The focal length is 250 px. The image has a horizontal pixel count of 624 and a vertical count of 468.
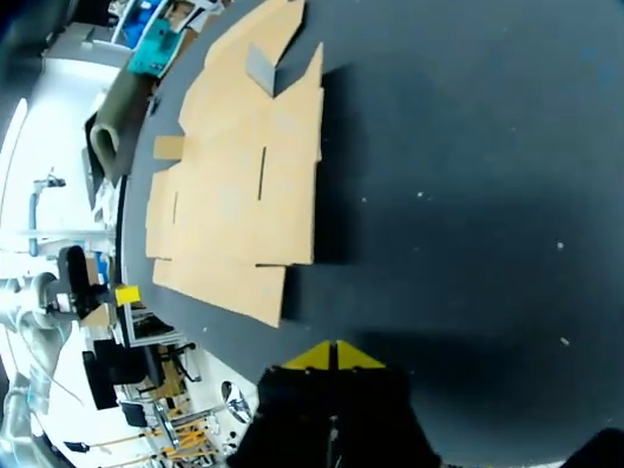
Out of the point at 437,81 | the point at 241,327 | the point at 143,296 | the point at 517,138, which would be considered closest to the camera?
the point at 517,138

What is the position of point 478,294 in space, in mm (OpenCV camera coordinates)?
(74, 26, 90)

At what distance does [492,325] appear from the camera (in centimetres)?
8.3

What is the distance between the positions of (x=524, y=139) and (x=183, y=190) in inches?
13.34

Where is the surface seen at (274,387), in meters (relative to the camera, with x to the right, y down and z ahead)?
(-0.012, 0.046, 0.065)

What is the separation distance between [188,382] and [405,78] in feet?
9.959

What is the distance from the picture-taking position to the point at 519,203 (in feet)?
0.263

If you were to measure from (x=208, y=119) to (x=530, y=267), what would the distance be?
0.336m

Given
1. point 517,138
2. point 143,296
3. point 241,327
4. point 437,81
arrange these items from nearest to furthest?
point 517,138 < point 437,81 < point 241,327 < point 143,296

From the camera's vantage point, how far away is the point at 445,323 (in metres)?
0.098

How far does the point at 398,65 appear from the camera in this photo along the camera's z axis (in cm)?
12.0

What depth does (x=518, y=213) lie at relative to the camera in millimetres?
80

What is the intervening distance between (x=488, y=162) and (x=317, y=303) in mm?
122

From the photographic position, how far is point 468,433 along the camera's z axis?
3.06 inches

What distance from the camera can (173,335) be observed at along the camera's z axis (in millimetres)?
1256

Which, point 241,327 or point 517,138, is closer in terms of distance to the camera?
point 517,138

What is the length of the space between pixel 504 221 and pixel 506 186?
16 millimetres

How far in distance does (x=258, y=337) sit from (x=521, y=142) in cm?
21.1

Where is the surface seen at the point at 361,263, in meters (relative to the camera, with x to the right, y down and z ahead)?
(0.026, 0.016, 0.128)

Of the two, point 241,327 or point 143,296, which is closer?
point 241,327

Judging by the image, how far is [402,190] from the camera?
4.59 inches

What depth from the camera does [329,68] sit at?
0.504ft
